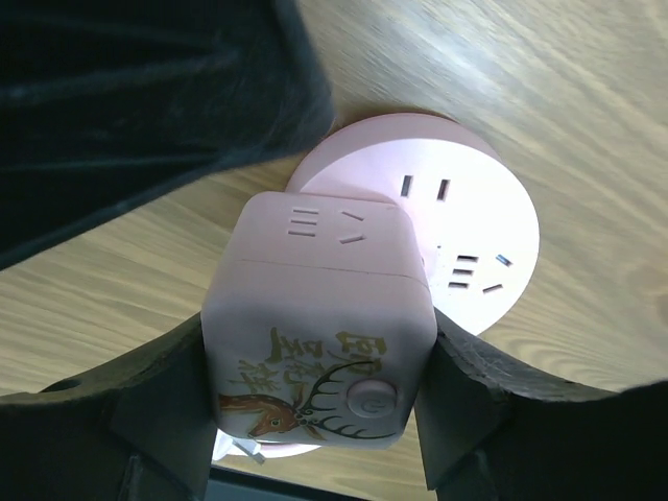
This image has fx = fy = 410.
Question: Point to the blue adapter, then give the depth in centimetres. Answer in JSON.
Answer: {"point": null, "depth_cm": null}

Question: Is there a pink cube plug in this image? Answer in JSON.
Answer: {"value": true}

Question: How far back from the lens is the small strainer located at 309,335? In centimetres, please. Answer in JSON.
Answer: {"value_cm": null}

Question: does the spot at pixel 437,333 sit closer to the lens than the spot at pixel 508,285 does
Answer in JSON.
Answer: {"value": true}

